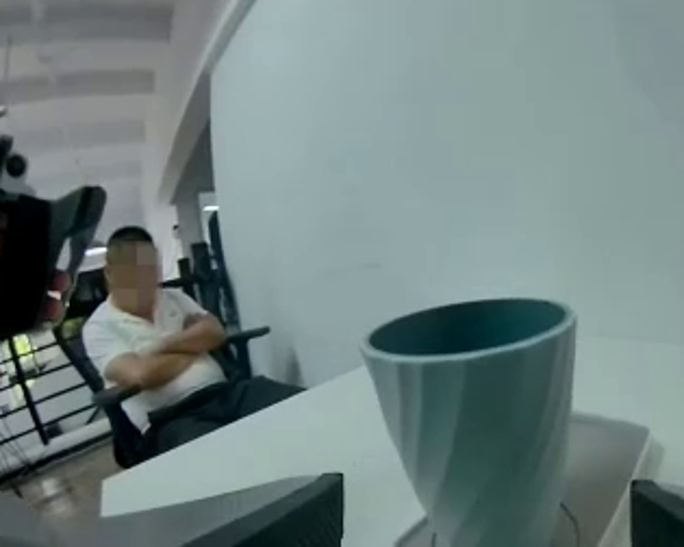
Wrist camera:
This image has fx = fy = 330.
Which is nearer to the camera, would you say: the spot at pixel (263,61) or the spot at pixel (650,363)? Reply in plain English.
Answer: Of the spot at pixel (263,61) and the spot at pixel (650,363), nearest the camera position is the spot at pixel (650,363).
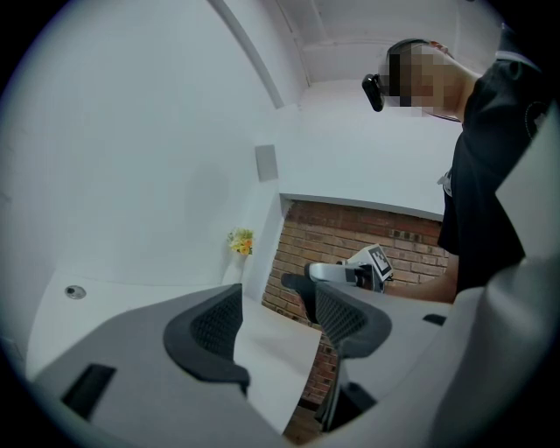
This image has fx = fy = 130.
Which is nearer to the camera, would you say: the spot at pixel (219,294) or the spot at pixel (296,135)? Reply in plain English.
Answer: Of the spot at pixel (219,294) and the spot at pixel (296,135), nearest the camera position is the spot at pixel (219,294).
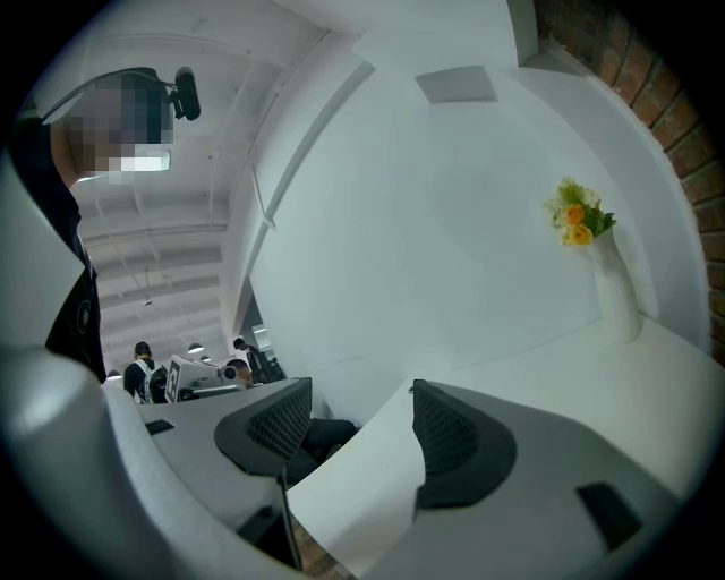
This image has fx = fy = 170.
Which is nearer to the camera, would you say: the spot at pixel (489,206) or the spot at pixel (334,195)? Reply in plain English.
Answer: Of the spot at pixel (489,206) and the spot at pixel (334,195), nearest the camera position is the spot at pixel (489,206).
